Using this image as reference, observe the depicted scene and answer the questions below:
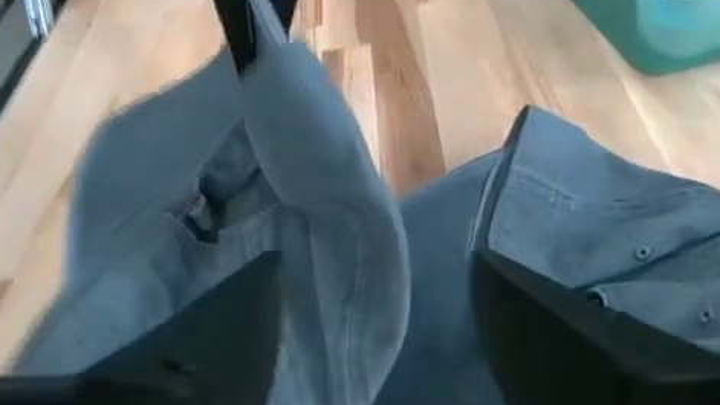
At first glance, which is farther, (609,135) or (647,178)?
(609,135)

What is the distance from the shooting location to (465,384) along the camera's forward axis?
0.760 ft

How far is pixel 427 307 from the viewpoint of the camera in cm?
27.3

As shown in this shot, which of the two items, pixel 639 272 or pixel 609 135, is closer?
pixel 639 272

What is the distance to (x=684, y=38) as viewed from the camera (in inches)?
13.52

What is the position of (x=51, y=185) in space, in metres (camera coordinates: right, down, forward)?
(-0.253, -0.014, 0.394)

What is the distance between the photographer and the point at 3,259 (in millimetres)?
355

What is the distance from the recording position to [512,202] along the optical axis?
28.7cm

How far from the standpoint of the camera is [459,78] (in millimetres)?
397

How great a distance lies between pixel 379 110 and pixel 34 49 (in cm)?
42.0

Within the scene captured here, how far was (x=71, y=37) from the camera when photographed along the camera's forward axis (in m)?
0.533

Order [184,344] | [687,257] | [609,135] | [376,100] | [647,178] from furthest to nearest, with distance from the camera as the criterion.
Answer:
[376,100] > [609,135] > [647,178] > [687,257] > [184,344]

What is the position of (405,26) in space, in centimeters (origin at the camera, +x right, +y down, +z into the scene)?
(4.1, -16.0, 44.8)

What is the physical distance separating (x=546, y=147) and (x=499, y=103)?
0.092m

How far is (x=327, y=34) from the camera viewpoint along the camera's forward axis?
46.1 cm

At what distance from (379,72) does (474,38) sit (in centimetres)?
8.7

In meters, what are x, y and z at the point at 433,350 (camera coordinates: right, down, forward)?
(0.037, 0.074, 0.255)

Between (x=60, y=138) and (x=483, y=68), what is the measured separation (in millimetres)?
372

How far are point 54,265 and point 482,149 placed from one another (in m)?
0.314

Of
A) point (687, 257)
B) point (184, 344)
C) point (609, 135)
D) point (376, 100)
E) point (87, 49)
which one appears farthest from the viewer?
point (87, 49)

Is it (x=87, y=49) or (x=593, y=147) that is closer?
(x=593, y=147)

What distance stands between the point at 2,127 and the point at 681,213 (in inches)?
21.62

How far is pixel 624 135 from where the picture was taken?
340 mm
